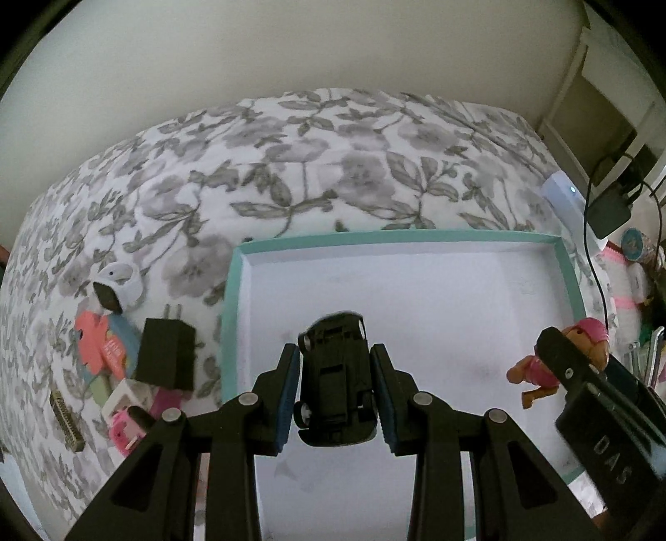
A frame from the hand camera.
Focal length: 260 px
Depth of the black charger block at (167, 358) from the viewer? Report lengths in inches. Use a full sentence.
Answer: The depth of the black charger block at (167, 358) is 5.8 in.
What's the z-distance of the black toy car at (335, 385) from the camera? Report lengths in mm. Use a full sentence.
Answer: The estimated depth of the black toy car at (335, 385) from the camera is 98 mm.
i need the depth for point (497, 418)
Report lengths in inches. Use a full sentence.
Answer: The z-distance from the camera to point (497, 418) is 2.5 in.
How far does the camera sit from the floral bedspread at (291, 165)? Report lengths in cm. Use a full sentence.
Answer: From the lens, the floral bedspread at (291, 165) is about 22.4 cm away.
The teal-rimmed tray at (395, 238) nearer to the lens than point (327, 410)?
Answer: No.
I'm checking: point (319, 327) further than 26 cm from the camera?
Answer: No.
